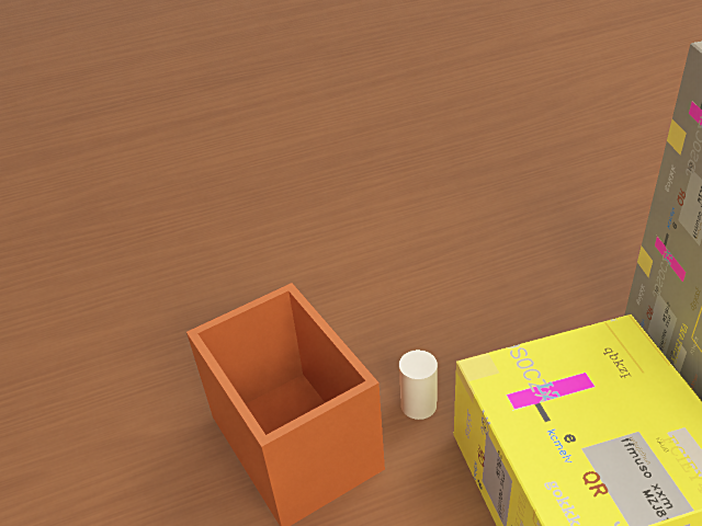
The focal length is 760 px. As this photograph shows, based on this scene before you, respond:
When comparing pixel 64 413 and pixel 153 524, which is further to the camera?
pixel 64 413

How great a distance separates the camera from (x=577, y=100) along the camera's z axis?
0.72 m

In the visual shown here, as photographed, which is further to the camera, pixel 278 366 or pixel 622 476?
pixel 278 366

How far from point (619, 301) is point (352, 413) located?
0.23 metres

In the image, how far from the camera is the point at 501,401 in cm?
38.2

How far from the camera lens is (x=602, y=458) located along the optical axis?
1.161ft

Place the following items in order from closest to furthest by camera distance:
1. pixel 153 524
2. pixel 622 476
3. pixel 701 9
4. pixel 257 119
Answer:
pixel 622 476 < pixel 153 524 < pixel 257 119 < pixel 701 9

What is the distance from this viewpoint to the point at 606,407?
375 mm

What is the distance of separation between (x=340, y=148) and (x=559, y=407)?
14.72 inches

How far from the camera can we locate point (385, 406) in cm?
46.9

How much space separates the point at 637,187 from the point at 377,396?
338mm

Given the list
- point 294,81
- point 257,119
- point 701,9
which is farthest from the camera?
point 701,9

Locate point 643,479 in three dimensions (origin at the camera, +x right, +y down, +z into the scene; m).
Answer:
(0.132, 0.098, 0.344)

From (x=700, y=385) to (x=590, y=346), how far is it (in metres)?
0.06

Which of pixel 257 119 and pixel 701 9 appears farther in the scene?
pixel 701 9

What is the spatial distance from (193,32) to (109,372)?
0.52 metres

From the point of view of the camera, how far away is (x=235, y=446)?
1.436 ft

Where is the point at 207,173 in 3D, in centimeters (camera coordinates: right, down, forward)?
(-12.6, -7.9, 67.2)

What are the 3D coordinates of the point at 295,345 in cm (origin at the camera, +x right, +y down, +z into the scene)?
(-3.4, 5.1, 46.9)

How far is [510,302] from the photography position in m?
0.53

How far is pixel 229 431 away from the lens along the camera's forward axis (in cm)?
43.1

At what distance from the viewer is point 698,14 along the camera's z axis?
0.84 m

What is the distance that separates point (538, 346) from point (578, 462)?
7.3 cm
